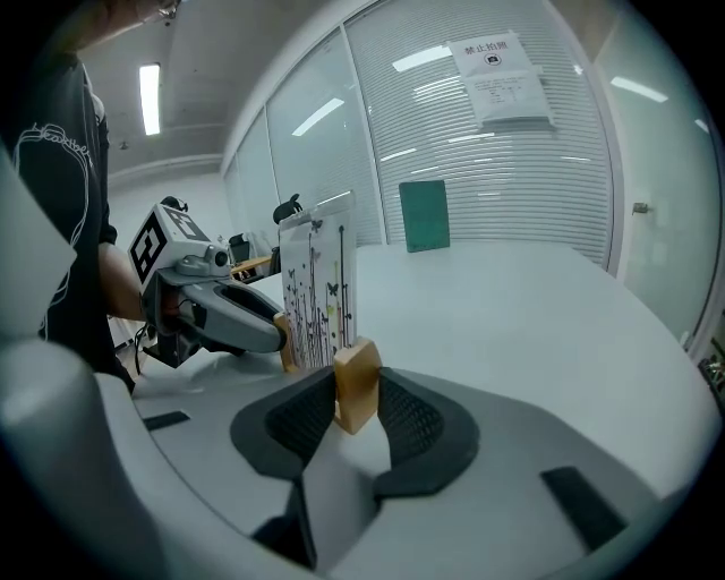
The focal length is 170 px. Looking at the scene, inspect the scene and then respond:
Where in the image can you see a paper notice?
[499,80]

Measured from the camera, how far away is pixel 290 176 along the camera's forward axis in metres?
1.319

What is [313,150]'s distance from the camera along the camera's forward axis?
1062 millimetres

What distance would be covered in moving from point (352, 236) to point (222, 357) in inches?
10.73

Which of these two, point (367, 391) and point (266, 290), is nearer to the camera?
point (367, 391)

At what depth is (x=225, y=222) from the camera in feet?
9.724

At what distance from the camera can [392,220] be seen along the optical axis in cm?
91.0

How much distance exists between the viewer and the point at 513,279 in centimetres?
27.5

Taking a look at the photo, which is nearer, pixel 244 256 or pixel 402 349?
pixel 402 349

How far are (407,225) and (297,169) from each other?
1208 millimetres

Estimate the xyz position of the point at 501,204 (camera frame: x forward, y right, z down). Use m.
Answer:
(0.552, 0.595, -0.338)

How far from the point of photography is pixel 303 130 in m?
1.043

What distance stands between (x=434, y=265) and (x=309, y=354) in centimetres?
41.1

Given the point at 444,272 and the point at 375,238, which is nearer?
the point at 444,272

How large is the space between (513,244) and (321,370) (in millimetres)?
773

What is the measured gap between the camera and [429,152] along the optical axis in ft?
2.123

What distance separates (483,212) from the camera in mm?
612

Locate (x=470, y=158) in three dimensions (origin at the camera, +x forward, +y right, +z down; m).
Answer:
(0.554, 0.480, -0.547)
